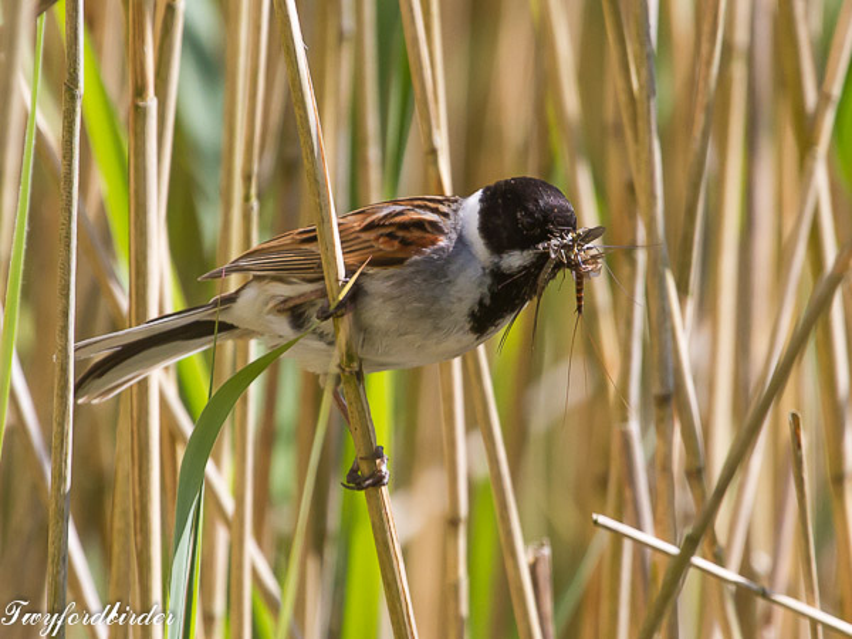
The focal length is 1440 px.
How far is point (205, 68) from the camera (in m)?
0.45
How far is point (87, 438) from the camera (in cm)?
52.2
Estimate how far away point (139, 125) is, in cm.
34.1
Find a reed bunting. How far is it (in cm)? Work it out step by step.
Location: (395, 293)
Opposite edges: (80, 357), (599, 229)
Apparent span = sqrt((599 - 80)^2 + (357 - 229)^2) = 535 px
Physical span ≈ 14.3 cm
Distance = focal length * physical span / apparent span = 1440 * 14.3 / 535 = 38.5 cm
